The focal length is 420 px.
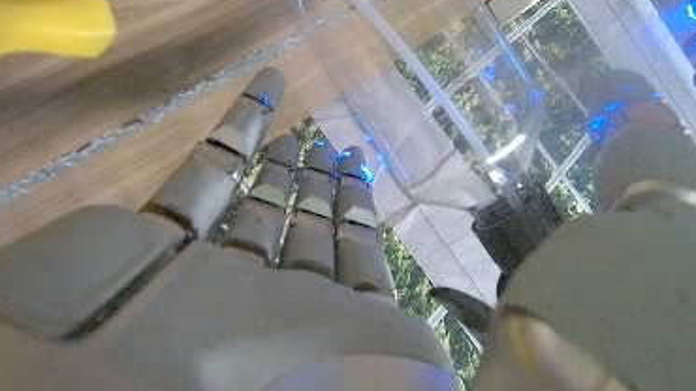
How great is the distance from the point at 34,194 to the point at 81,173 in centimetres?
2.2

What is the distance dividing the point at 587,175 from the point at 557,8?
288 mm

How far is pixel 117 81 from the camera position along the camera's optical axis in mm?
156

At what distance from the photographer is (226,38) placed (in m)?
0.183

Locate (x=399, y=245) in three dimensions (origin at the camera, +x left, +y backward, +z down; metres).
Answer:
(-0.066, -0.534, 0.057)

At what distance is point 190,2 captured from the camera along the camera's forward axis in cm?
14.1

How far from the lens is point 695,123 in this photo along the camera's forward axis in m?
0.753

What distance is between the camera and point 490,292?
56.4 cm

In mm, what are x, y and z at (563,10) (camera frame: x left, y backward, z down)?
(-386, -736, -307)

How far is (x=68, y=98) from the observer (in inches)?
5.70

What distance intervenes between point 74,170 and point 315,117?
0.348m

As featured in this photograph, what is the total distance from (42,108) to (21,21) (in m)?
0.072

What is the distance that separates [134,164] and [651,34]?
0.853 m

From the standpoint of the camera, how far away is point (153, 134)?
8.94 inches

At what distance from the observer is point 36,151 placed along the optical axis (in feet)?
0.535

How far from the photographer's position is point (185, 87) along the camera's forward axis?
201 millimetres

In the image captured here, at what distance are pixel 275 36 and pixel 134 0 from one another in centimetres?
10.1

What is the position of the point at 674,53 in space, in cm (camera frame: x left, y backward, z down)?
(-57.8, -73.0, -23.4)
